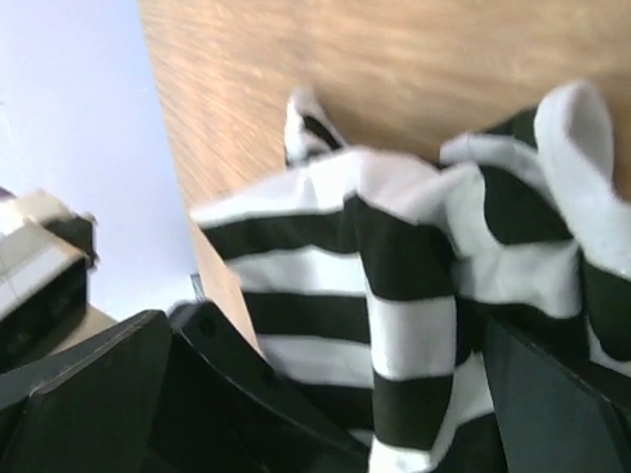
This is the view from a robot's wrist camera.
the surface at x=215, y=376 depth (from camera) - 20.1 centimeters
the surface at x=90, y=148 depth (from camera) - 70.3 centimeters
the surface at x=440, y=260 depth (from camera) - 12.8 centimeters
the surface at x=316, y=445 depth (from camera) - 19.8 centimeters
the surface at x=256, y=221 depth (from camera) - 16.7 centimeters
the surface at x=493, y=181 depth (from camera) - 11.8 centimeters
